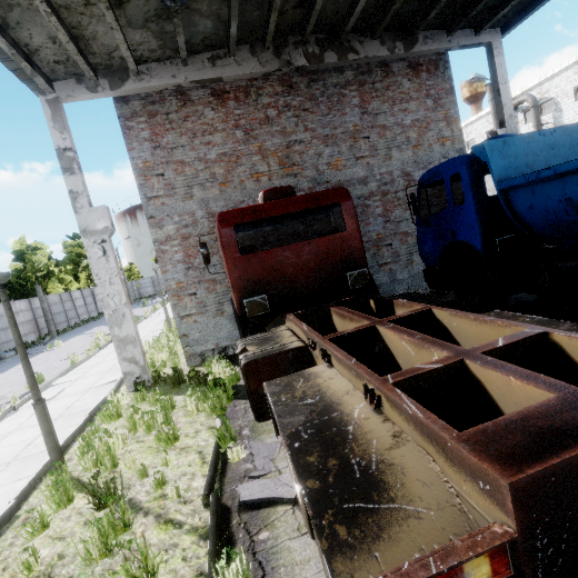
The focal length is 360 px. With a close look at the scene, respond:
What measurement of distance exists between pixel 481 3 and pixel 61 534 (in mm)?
14126

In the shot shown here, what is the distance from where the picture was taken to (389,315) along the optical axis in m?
5.13

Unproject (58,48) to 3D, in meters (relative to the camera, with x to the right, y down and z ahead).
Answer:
(-5.00, -5.24, 7.85)

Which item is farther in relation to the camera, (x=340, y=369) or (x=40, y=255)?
(x=40, y=255)

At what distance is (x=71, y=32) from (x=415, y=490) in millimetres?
10003

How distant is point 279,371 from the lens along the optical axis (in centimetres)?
452

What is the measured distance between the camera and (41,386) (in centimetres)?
1238

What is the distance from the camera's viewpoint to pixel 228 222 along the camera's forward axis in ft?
22.4

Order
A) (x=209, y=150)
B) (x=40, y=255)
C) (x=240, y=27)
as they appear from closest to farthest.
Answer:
(x=240, y=27), (x=209, y=150), (x=40, y=255)

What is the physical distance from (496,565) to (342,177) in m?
10.9

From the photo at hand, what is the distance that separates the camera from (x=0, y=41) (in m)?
6.85

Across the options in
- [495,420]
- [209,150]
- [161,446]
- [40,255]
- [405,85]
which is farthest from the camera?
[40,255]

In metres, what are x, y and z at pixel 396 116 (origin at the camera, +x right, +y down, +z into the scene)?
(3.50, -5.62, 11.35)

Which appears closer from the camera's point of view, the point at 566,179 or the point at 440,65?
the point at 566,179

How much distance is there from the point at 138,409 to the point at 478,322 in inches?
257

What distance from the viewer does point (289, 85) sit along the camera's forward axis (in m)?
10.7

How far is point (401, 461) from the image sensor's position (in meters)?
1.89

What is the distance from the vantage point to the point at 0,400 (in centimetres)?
1236

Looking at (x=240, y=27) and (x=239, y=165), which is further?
(x=239, y=165)

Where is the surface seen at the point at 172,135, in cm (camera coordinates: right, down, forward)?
(-329, -438, 1017)

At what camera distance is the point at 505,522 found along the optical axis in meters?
1.37

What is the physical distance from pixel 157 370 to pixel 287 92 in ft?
29.1

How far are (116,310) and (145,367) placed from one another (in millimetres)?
1686
